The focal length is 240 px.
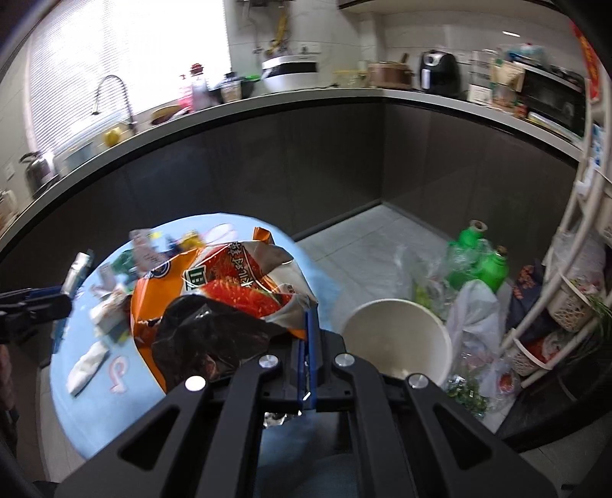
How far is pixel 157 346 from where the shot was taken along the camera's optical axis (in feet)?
0.325

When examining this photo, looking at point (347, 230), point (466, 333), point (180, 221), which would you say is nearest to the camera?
point (180, 221)

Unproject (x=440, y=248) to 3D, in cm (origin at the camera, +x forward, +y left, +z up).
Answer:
(116.6, -74.5, 3.4)

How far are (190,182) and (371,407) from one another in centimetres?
97.3

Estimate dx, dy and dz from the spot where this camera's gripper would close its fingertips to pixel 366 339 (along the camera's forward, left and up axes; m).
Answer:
(0.333, -0.123, -0.140)

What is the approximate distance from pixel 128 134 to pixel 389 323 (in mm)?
1471

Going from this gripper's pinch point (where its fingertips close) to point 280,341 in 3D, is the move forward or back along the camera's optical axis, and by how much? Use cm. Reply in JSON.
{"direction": "back", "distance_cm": 3.2}

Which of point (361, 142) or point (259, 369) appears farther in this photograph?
point (361, 142)

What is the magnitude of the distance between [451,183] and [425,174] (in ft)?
0.574

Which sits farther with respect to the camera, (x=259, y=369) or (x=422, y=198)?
(x=422, y=198)

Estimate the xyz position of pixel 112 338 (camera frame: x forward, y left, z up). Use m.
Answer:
(0.264, 0.313, -0.134)

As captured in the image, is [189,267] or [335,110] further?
[335,110]

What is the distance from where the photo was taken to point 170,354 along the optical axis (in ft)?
0.326

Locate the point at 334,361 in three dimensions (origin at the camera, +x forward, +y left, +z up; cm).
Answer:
(7.8, -1.0, -3.8)

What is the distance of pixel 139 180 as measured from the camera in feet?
2.292

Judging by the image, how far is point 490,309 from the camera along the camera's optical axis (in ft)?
1.948

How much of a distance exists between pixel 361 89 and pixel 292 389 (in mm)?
1327

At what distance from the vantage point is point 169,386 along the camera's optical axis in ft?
0.328

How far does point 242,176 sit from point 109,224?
0.614 meters

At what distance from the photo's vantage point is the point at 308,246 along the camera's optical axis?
4.230ft

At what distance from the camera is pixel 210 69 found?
3.196ft

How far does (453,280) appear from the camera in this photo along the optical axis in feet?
2.435

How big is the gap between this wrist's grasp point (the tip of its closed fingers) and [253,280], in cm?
5.5

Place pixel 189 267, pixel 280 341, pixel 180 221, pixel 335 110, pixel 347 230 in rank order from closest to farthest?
pixel 280 341
pixel 189 267
pixel 180 221
pixel 335 110
pixel 347 230

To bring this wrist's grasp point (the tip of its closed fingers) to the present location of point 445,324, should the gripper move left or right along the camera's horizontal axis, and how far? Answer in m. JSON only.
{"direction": "right", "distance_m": 0.483}

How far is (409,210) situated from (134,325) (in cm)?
149.9

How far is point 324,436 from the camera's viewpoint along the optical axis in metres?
0.188
